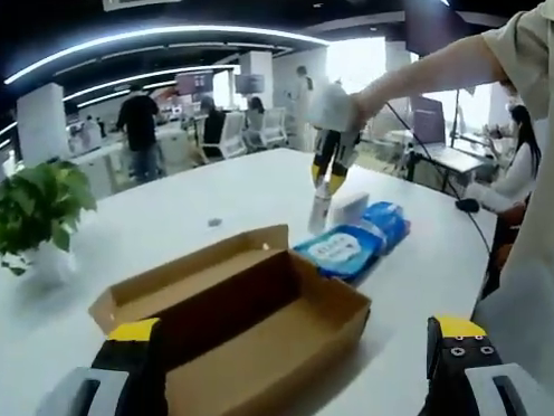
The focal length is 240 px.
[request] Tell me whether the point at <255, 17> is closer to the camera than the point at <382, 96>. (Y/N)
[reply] N
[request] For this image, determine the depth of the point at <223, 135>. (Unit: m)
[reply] ~2.596 metres
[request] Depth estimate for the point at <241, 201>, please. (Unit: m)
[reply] ~0.723 metres
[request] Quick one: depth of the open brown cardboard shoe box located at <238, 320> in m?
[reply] ~0.320 metres
